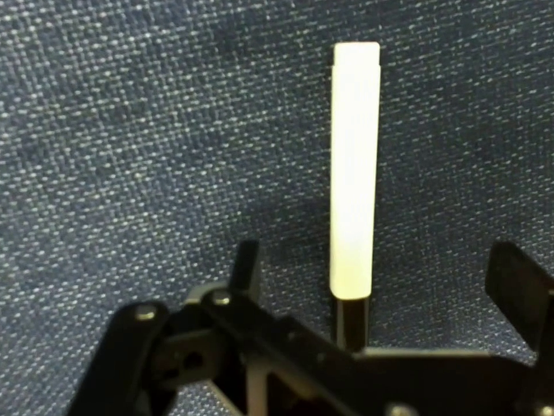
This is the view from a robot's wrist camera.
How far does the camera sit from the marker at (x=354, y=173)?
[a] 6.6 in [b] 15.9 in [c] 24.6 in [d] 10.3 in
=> a
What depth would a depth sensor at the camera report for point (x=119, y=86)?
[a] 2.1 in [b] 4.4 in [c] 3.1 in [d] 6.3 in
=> d
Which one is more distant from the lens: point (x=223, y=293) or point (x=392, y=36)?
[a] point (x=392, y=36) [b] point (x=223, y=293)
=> a
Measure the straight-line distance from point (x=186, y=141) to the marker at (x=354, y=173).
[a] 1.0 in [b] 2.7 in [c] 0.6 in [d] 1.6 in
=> b
